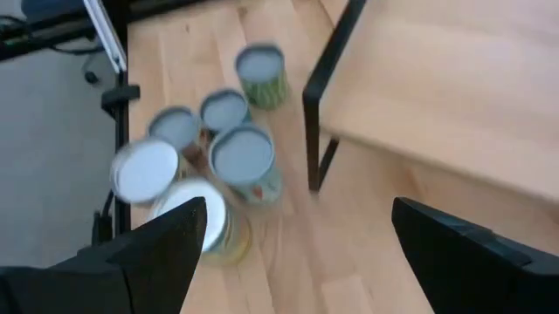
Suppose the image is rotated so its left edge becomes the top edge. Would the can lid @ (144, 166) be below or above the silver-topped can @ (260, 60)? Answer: Above.
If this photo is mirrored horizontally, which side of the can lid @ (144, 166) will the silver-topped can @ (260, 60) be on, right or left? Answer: Left.
